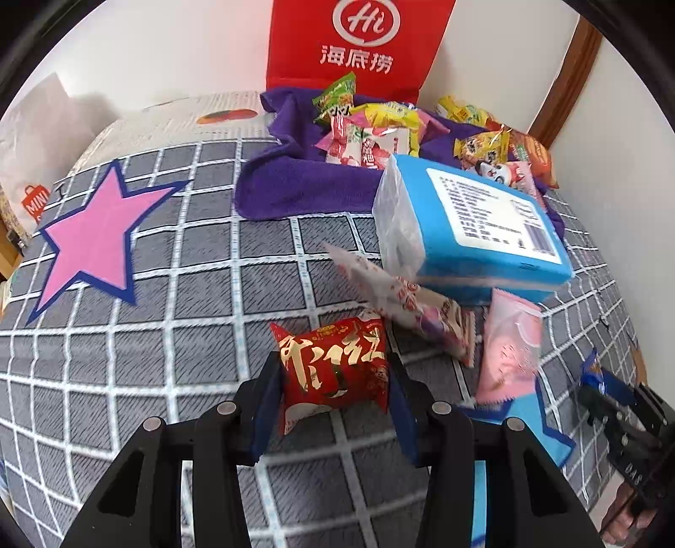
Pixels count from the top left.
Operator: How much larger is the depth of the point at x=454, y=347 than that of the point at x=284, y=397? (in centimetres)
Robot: 3.1
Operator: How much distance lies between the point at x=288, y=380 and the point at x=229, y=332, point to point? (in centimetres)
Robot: 5.1
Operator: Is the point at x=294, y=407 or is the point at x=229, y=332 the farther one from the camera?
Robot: point at x=229, y=332
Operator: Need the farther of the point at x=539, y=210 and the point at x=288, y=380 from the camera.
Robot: point at x=539, y=210
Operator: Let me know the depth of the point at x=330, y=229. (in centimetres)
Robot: 18.1
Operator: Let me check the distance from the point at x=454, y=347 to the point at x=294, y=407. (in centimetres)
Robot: 9.4
